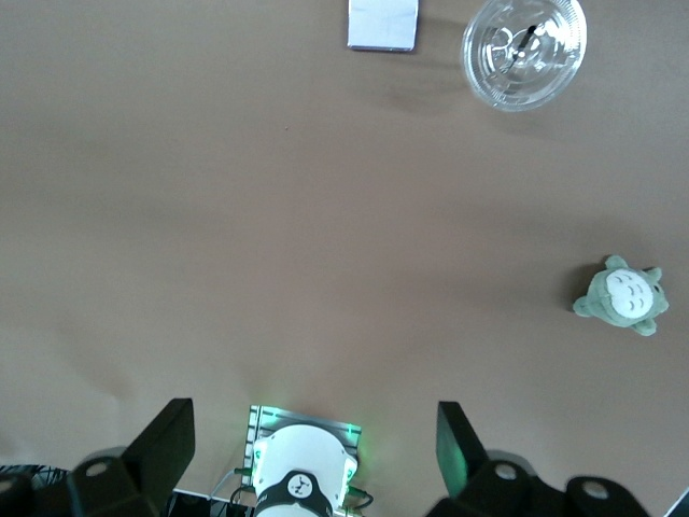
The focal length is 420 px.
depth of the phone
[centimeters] 45.4cm
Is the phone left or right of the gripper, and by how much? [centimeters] right by 5.3cm
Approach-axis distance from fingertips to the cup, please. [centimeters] 20.3cm
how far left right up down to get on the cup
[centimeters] right by 16.0cm; up by 21.2cm
